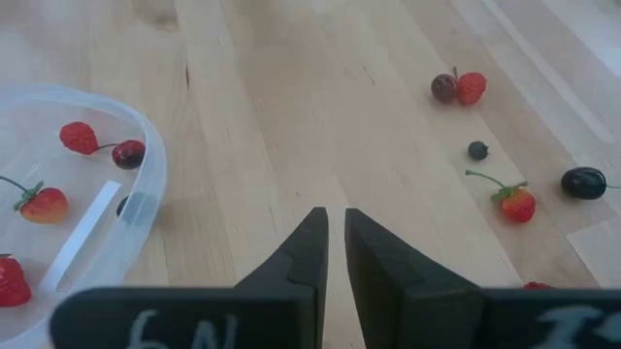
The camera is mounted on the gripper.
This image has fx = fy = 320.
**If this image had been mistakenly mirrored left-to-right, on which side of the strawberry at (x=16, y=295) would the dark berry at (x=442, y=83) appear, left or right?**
left

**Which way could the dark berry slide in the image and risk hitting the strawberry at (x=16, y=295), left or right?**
left

